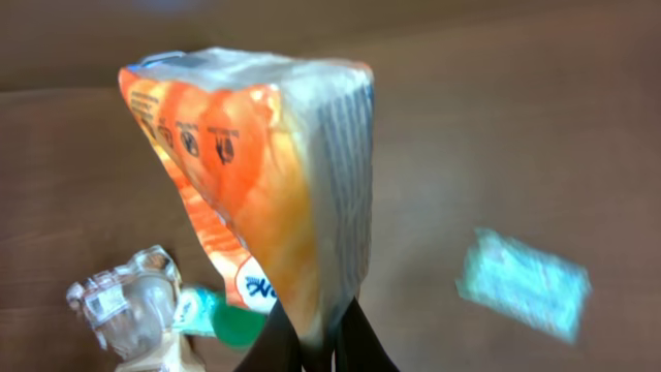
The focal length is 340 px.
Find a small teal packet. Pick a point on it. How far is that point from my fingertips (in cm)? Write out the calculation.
Where the fingertips would meet: pixel (326, 307), depth ≈ 9.5 cm
Small teal packet: pixel (520, 280), depth ≈ 39.5 cm
Forward = object depth - fingertip depth = 39.5 - 9.5 = 30.0 cm
Right of the fingertips ≈ 22.9 cm
Down from the fingertips ≈ 7.9 cm
Total distance = √(forward² + right² + down²) = √(30.0² + 22.9² + 7.9²) = 38.6 cm
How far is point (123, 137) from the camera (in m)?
0.565
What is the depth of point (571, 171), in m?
0.410
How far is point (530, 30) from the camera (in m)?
0.454
